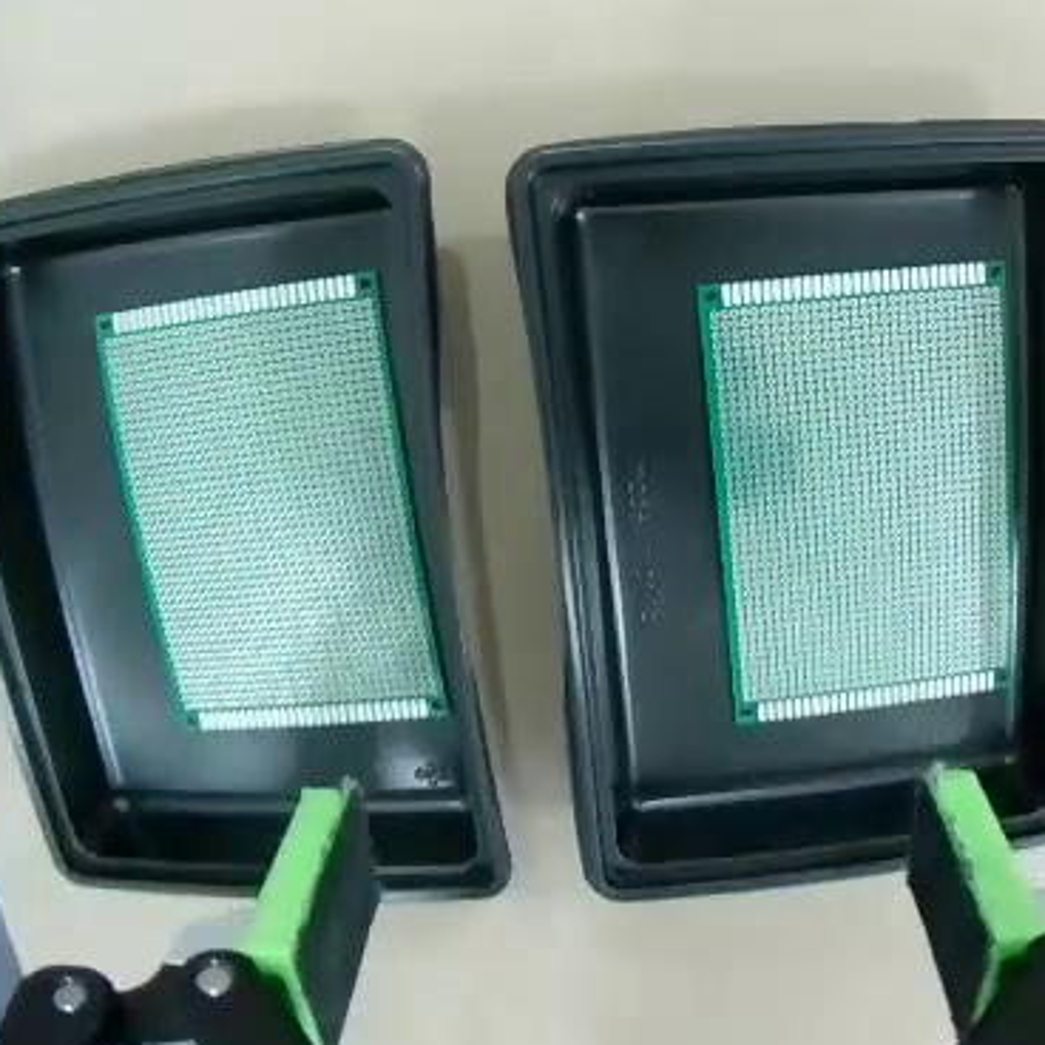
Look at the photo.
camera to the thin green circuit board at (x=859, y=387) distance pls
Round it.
approximately 25 centimetres

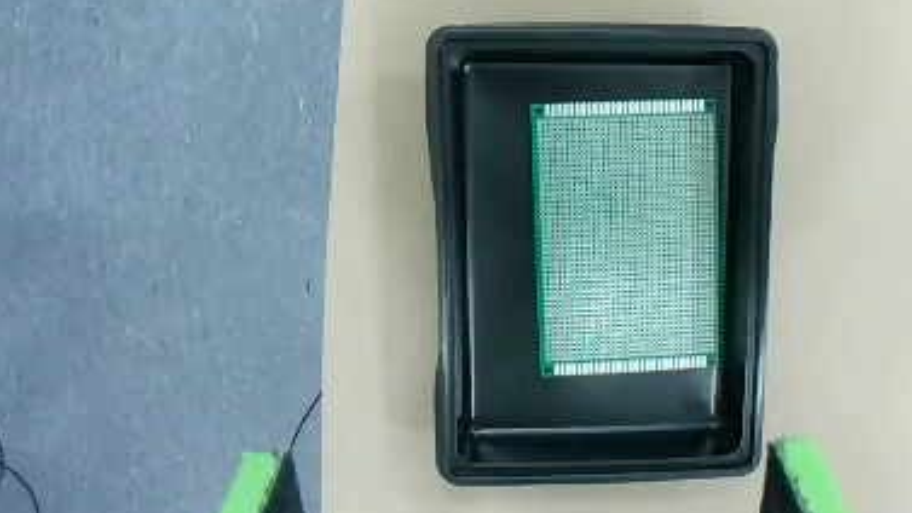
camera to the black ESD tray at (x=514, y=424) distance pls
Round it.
approximately 38 centimetres

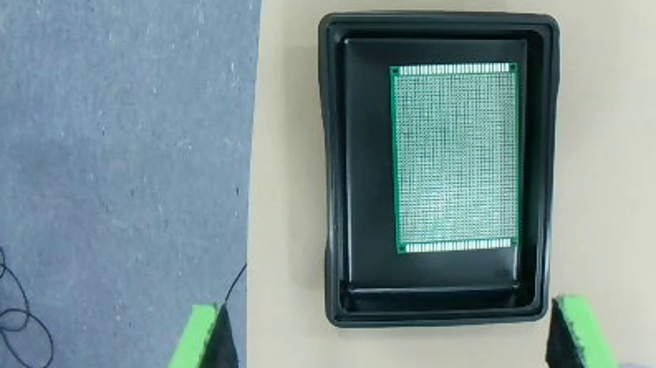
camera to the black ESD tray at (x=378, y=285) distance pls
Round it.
approximately 38 centimetres

